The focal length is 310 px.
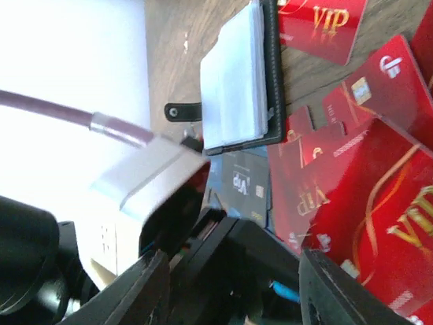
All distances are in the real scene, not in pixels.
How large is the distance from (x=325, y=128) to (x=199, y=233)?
8.8 centimetres

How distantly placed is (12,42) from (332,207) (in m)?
0.839

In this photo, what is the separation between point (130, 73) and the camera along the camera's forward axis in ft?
2.658

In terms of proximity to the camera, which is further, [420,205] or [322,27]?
[322,27]

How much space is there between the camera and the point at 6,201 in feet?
0.526

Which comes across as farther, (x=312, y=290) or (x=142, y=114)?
(x=142, y=114)

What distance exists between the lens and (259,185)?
0.777 ft

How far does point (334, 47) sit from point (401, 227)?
0.094 meters

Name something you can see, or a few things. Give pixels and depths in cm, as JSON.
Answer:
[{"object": "holder", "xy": [238, 79], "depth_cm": 23.4}, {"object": "dark grey card", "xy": [249, 185], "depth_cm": 25.5}]

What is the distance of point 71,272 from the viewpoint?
17.8 cm

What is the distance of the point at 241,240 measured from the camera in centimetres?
15.5

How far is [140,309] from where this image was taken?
61 millimetres

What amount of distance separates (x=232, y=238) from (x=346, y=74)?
0.100 meters

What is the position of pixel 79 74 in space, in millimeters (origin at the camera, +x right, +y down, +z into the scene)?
(-340, -219, 768)

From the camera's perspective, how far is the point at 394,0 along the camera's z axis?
0.121 m

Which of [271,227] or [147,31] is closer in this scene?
[271,227]

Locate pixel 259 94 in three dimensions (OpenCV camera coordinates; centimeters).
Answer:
(3.0, -4.7, 21.1)

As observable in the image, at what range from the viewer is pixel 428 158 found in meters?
0.108
